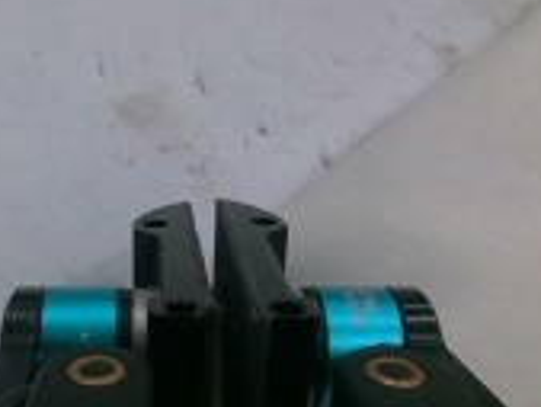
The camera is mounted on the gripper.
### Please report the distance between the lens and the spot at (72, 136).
13.1 cm or so.

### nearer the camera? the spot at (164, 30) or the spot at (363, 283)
Going with the spot at (363, 283).

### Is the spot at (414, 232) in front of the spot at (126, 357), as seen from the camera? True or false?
False

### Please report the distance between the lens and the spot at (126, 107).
Around 13.8 cm.

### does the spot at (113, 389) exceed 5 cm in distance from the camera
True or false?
True

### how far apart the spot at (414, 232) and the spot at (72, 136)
About 6.8 cm.

